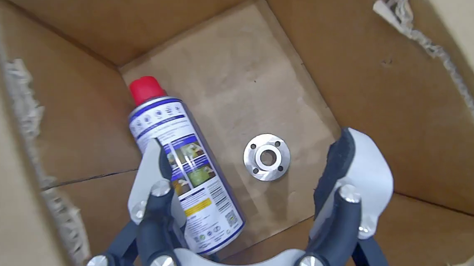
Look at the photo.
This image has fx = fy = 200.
Of the spray can and the small flange, the shallower in depth is the spray can.
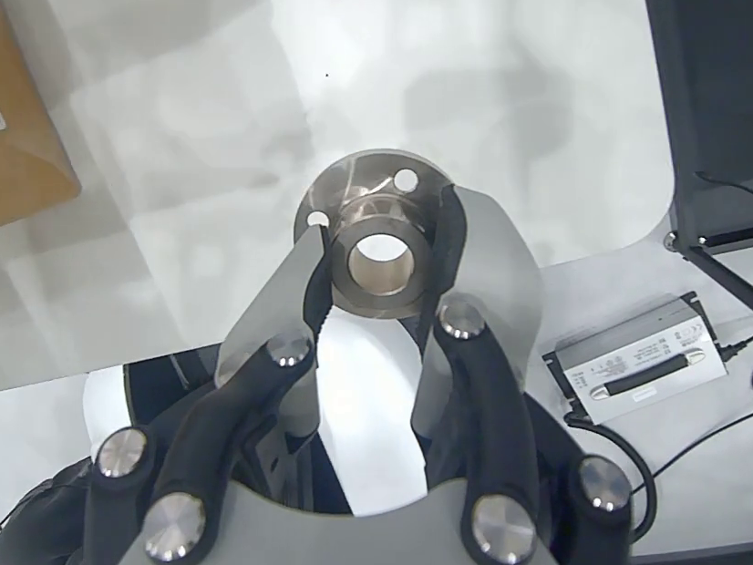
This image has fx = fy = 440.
Of the power adapter and the flanged metal bushing, the shallower in depth is the flanged metal bushing.
